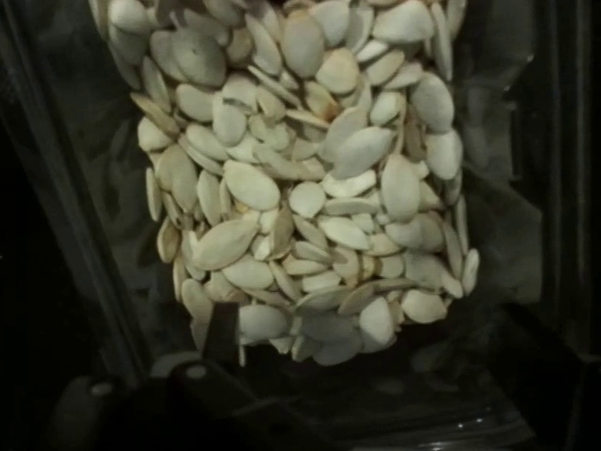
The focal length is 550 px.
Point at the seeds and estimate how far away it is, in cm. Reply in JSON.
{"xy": [301, 188], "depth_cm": 18.8}
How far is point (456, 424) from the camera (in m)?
0.188
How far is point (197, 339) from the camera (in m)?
0.204
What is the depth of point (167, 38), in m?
0.167
